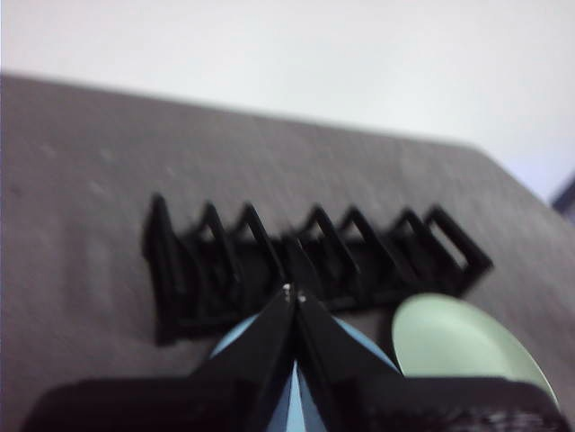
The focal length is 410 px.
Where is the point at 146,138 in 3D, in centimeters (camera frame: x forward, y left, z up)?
(61.2, 22.1, 11.7)

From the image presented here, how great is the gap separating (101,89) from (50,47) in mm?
90

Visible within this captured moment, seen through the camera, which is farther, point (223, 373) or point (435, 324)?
point (435, 324)

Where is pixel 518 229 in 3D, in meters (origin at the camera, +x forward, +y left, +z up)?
(0.808, -0.442, -0.026)

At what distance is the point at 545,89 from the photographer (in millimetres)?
1084

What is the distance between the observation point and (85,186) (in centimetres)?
48.9

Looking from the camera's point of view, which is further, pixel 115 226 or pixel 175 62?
pixel 175 62

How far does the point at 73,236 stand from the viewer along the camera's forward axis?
1.404 ft

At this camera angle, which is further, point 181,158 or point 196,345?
point 181,158

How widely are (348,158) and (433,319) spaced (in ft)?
1.240

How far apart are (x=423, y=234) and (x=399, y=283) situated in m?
0.078

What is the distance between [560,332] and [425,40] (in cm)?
59.5

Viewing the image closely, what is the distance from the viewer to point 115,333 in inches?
14.31

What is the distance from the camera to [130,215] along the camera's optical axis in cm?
47.9

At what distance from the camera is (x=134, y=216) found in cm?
48.0

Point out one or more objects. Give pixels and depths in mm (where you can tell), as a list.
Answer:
- plate rack (305, 261): 485 mm
- blue plate (292, 396)

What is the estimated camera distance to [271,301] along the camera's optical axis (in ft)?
0.384

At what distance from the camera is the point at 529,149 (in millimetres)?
1252
